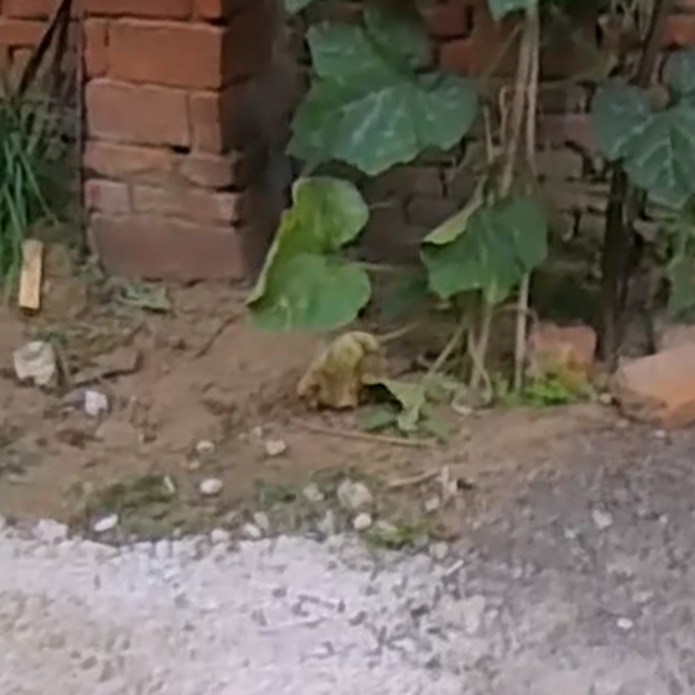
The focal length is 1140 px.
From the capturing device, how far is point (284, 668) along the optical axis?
4.338ft

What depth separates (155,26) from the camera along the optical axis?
86.64 inches

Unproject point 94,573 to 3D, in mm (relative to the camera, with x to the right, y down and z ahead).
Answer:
(-330, 295, 1490)

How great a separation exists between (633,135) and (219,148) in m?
0.828

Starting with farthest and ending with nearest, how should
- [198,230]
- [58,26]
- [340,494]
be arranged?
[58,26] → [198,230] → [340,494]

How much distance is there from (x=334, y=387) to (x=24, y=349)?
1.995 ft

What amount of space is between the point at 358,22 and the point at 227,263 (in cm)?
72.2

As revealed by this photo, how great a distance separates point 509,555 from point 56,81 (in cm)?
159.4

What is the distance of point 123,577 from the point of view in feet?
4.891

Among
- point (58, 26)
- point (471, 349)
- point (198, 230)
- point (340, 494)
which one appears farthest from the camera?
point (58, 26)

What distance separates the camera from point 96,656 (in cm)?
135.8

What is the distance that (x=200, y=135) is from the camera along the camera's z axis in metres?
2.248

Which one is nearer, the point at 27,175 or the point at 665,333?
the point at 665,333

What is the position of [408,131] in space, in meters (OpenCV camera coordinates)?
(0.091, -0.321, 1.682)

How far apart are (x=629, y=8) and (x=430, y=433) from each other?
89.8 centimetres

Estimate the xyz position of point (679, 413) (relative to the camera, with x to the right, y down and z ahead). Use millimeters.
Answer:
(529, 106, 1820)

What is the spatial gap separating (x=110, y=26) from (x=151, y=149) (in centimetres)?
25.5

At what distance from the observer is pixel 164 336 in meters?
2.158

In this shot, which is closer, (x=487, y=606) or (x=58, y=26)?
(x=487, y=606)

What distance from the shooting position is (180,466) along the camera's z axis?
5.759 ft

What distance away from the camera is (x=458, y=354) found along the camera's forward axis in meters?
1.949

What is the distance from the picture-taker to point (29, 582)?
1474 mm

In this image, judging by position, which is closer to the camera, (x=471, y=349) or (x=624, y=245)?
(x=471, y=349)
